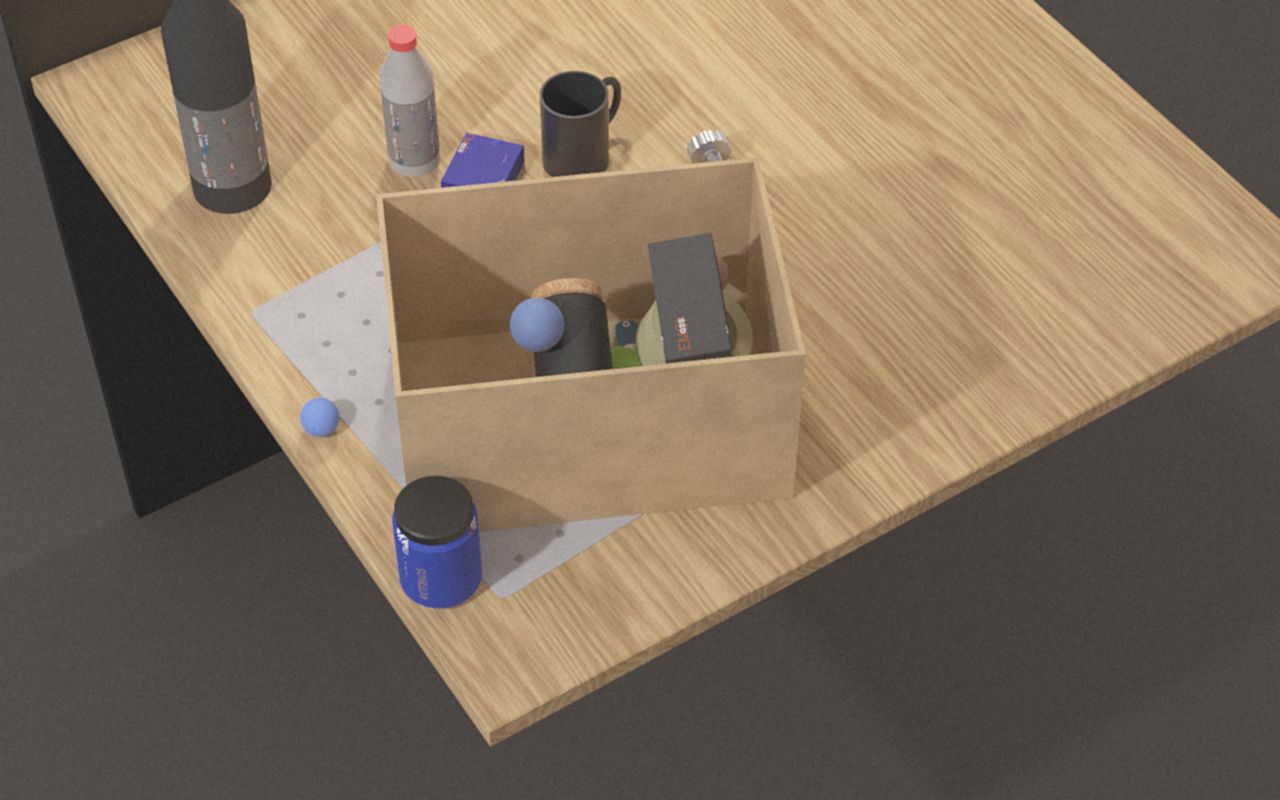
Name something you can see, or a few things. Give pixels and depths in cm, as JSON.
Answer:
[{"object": "bottle", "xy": [409, 106], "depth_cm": 256.8}, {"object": "box", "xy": [483, 162], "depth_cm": 262.7}]

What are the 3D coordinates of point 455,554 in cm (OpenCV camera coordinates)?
(-17.2, 14.4, 221.2)

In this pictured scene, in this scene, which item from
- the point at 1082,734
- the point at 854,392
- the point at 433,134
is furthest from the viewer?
the point at 1082,734

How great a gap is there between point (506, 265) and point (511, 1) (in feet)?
1.773

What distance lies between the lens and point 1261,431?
3.512 m

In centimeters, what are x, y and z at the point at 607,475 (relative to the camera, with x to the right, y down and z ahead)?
(-3.1, 7.3, 229.4)

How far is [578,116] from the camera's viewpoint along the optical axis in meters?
2.569

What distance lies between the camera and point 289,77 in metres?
2.753

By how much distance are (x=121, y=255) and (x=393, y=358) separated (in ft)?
3.137

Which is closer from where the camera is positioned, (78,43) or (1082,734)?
(78,43)

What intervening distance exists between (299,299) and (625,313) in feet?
1.148

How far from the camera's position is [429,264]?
240.2 centimetres

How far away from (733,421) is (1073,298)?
1.595 feet

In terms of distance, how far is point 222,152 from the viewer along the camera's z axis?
2.540m

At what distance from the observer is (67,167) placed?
2.876 meters

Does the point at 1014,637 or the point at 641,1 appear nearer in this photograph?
the point at 641,1

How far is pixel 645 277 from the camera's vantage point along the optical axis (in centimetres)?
246.3

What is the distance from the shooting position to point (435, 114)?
102.73 inches
